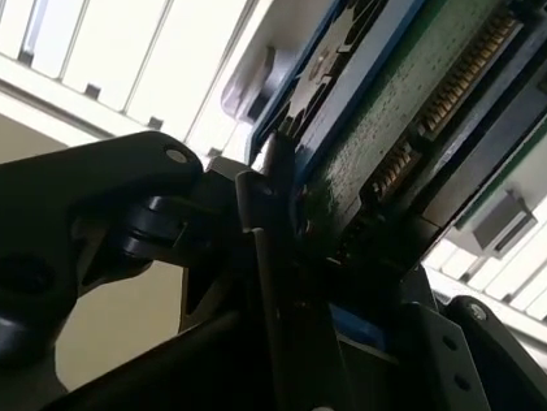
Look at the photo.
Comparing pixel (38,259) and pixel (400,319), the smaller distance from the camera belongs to pixel (38,259).
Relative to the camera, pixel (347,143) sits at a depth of 121 millimeters.
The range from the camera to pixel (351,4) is 162 millimeters.
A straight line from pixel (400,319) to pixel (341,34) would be 92 millimeters long.
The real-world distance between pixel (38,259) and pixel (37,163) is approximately 24 millimeters.
